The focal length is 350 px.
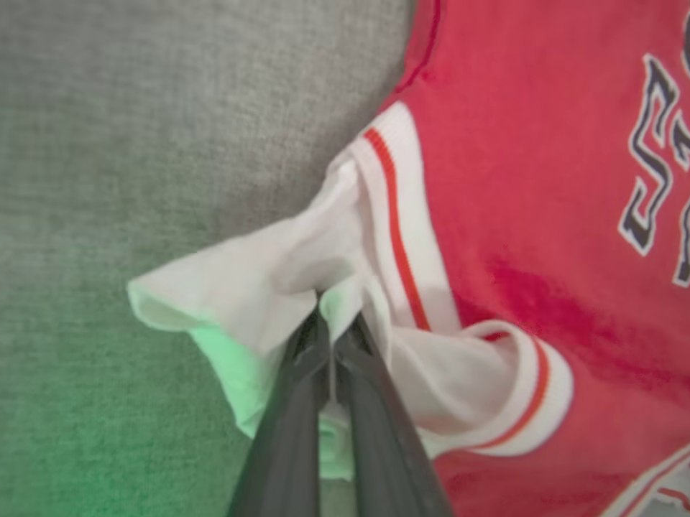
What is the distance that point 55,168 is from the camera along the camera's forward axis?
0.067 m

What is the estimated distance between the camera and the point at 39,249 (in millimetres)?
68

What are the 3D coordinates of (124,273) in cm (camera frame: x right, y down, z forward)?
(-4.7, 0.3, 7.3)

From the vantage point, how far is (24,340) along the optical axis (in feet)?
0.227

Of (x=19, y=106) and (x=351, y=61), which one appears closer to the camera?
(x=19, y=106)

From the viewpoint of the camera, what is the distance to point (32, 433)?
0.237 feet

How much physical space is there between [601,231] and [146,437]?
0.169m

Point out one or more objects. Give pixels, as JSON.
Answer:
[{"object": "garment", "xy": [543, 215]}]

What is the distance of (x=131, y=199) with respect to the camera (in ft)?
0.235

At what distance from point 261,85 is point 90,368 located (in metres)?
0.073

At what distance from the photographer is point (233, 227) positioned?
8.0 centimetres

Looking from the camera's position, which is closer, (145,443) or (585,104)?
(145,443)

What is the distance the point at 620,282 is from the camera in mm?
148

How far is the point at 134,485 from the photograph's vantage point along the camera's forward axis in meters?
0.081

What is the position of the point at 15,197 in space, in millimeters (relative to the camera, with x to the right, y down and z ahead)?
(-65, -12, 65)

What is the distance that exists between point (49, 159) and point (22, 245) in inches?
0.71

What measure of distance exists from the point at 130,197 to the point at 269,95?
37mm
